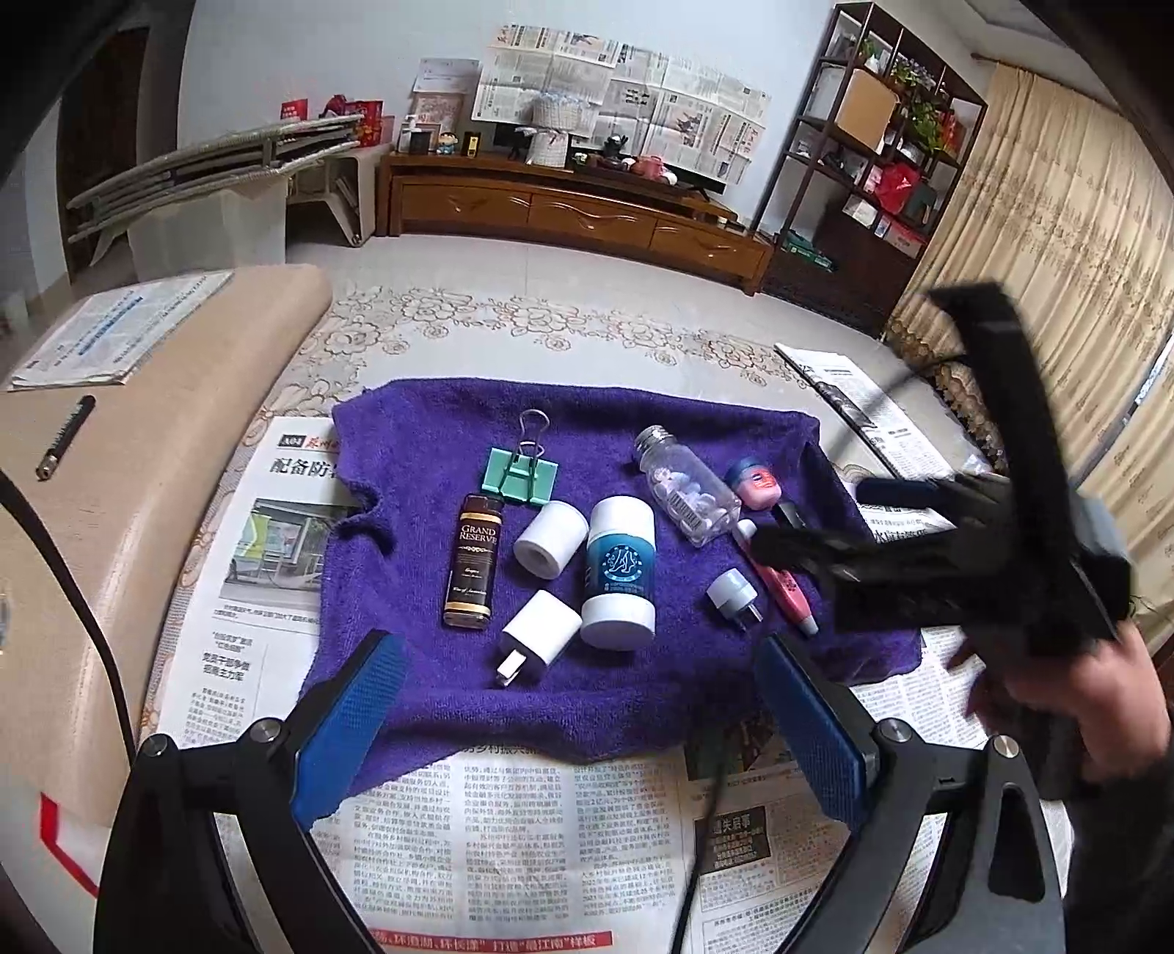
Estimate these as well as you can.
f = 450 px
foreground pick, the brown Grand Reserve bottle located at (472, 562) vs the green binder clip: brown Grand Reserve bottle
object length the white tape roll (centimeters): 4
the small white plug adapter compared to the small blue-lidded jar, nearer: small white plug adapter
depth reading for the purple towel (centimeters): 17
camera range to the white-and-teal bottle located at (617, 573) (centimeters): 21
